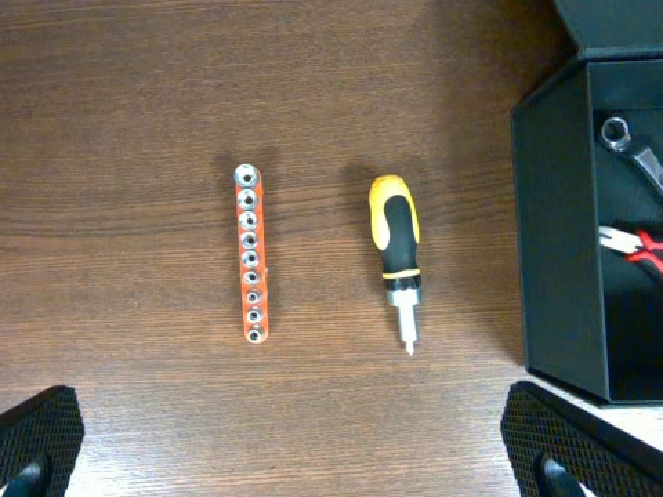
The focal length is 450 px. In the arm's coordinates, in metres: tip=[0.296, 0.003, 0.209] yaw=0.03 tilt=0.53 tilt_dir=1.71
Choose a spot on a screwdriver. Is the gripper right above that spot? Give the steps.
Screwdriver: pixel (394, 211)
Going straight down, the gripper lands at: (313, 320)
Gap right in the image: about 0.051 m
Gap up in the image: about 0.070 m
Image right, in the arm's axes = (cos(yaw), sin(yaw)) = (cos(0.03), sin(0.03)) = (1.000, 0.030)
Image up, in the arm's axes = (-sin(yaw), cos(yaw)) = (-0.030, 1.000)
Move = gap right * image right + gap up * image up = 0.051 * (1.000, 0.030) + 0.070 * (-0.030, 1.000) = (0.049, 0.072) m
Goal = tip + move = (0.296, 0.003) + (0.049, 0.072) = (0.345, 0.075) m
Distance to move = sqrt(0.049^2 + 0.072^2) = 0.087 m
Lined up (within 0.02 m)? 0.087 >= 0.02, so no
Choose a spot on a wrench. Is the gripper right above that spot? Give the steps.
Wrench: pixel (618, 142)
Going straight down, the gripper lands at: (313, 320)
Gap right in the image: about 0.205 m
Gap up in the image: about 0.122 m
Image right, in the arm's axes = (cos(yaw), sin(yaw)) = (cos(0.03), sin(0.03)) = (1.000, 0.030)
Image up, in the arm's axes = (-sin(yaw), cos(yaw)) = (-0.030, 1.000)
Move = gap right * image right + gap up * image up = 0.205 * (1.000, 0.030) + 0.122 * (-0.030, 1.000) = (0.201, 0.128) m
Goal = tip + move = (0.296, 0.003) + (0.201, 0.128) = (0.497, 0.131) m
Distance to move = sqrt(0.201^2 + 0.128^2) = 0.238 m
Lined up (within 0.02 m)? 0.238 >= 0.02, so no
